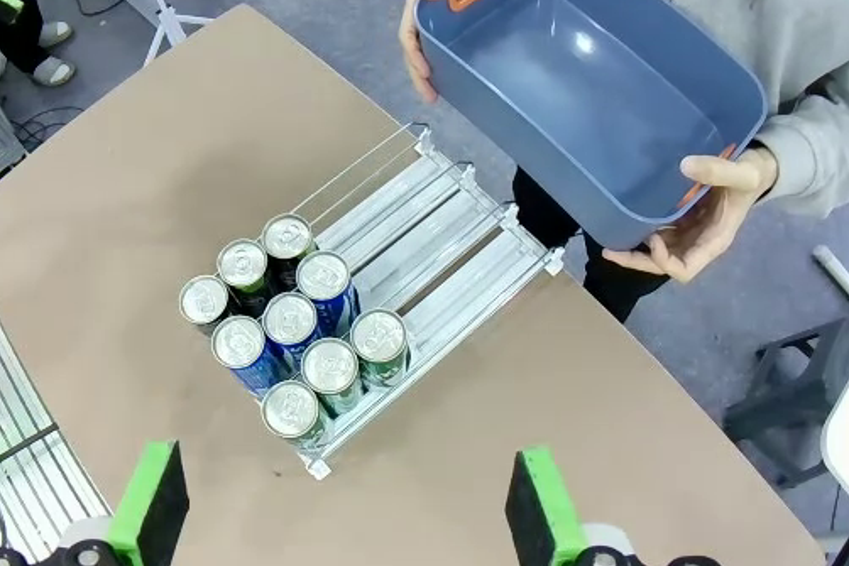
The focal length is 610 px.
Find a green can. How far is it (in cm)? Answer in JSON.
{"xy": [291, 411], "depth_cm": 53.1}
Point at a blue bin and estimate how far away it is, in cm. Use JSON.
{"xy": [569, 63], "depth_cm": 54.0}
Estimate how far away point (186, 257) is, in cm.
76.4
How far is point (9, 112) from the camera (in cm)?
206.5
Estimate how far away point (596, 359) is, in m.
0.656
